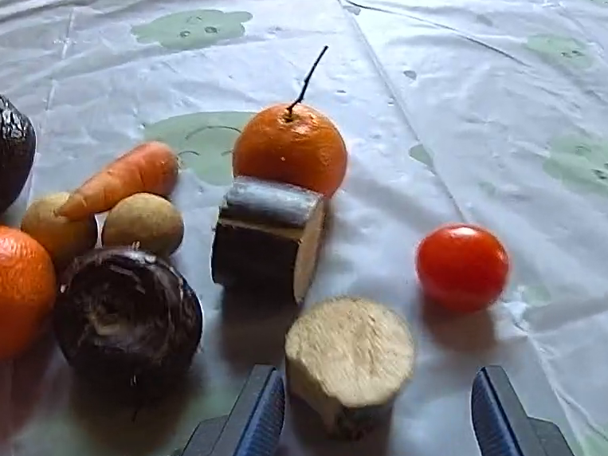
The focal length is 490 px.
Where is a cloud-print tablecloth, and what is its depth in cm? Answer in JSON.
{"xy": [468, 89], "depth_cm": 24.8}
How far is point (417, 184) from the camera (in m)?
0.197
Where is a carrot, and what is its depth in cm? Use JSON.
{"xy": [125, 177], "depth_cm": 14.6}
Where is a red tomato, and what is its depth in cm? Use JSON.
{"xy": [461, 266], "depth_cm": 15.1}
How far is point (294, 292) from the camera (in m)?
0.138
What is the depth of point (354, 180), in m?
0.192
